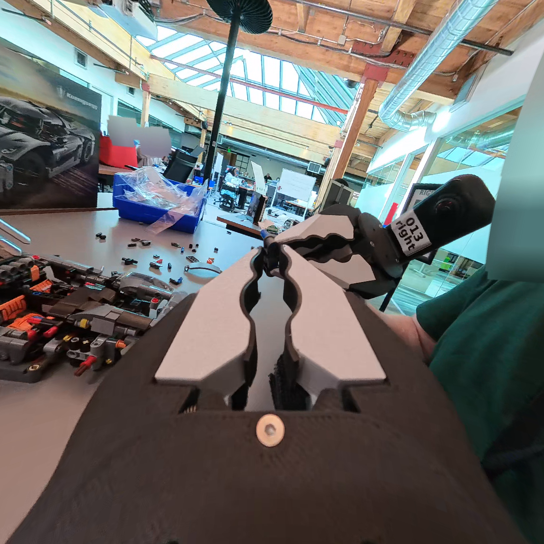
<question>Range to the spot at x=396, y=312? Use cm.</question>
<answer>305.0</answer>
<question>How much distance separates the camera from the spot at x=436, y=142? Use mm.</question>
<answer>3535</answer>
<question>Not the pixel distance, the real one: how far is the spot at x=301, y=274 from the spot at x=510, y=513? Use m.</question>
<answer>0.263</answer>
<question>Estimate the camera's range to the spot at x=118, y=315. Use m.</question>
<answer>0.189</answer>
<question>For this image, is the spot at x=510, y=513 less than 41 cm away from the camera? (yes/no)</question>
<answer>Yes.</answer>
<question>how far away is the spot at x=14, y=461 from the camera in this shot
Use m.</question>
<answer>0.130</answer>
